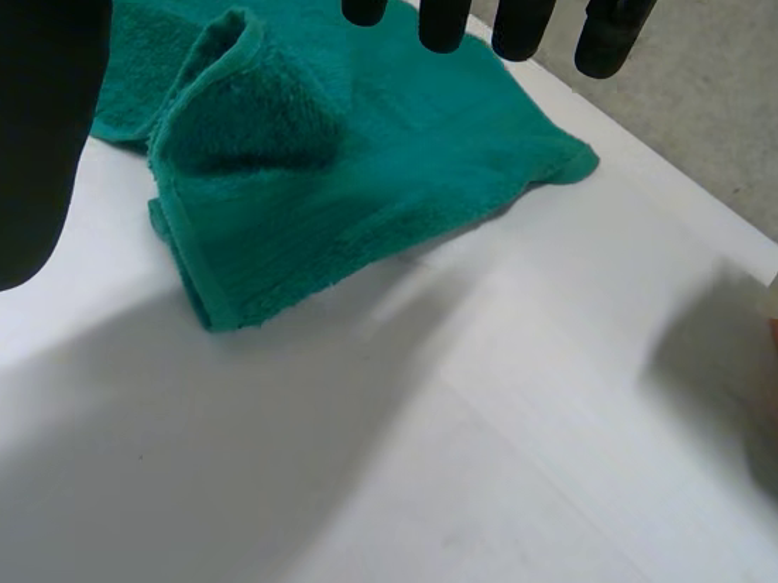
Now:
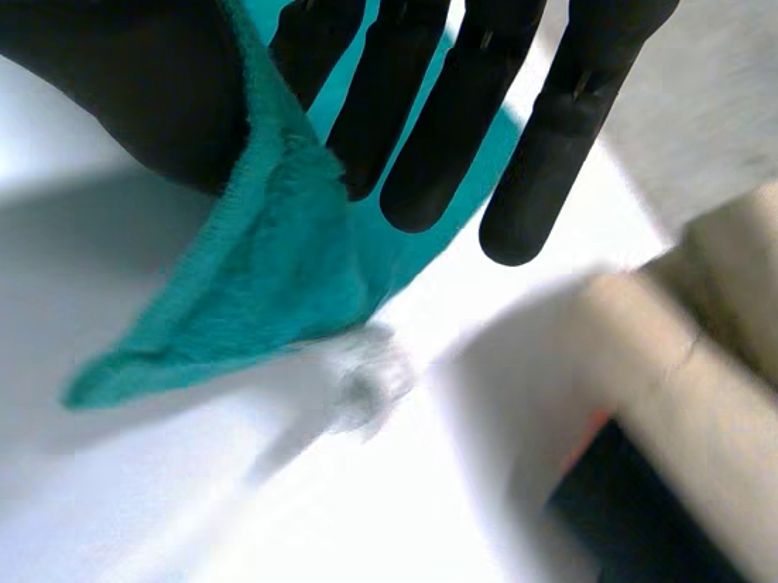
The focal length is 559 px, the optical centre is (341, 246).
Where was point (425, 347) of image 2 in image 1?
[623, 368]
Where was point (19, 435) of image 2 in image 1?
[384, 491]
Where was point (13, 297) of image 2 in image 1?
[332, 384]
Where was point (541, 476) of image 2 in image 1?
[776, 468]
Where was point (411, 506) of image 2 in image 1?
[682, 509]
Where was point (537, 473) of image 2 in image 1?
[770, 466]
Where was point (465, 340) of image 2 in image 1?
[650, 356]
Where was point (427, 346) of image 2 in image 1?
[624, 367]
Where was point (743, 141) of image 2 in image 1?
out of view
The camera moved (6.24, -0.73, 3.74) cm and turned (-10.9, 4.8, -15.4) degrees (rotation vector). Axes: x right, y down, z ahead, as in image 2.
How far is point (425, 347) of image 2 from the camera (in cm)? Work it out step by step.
Match in image 1: (623, 368)
Lens distortion: small
Corrected for the turn = (623, 368) rotated by (10.9, -4.8, 15.4) degrees = (533, 318)
Parallax in x = 533 - 425 = 108 px
Pixels from centre = 533 - 341 = 192 px
Depth = (focal length · move right - pixels from centre · move ahead) / parallax = (559 · 6.24 - 192 · 3.74) / 108 = (3488.16 - 718.08) / 108 = 2770.08 / 108 = 25.6 cm
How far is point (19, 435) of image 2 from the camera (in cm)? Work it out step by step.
Match in image 1: (384, 491)
Lens distortion: small
Corrected for the turn = (384, 491) rotated by (10.9, -4.8, 15.4) degrees = (287, 370)
Parallax in x = 287 - 19 = 268 px
Pixels from centre = 287 - 341 = -54 px
Depth = (focal length · move right - pixels from centre · move ahead) / parallax = (559 · 6.24 - (-54) · 3.74) / 268 = (3488.16 - (-201.96)) / 268 = 3690.12 / 268 = 13.8 cm
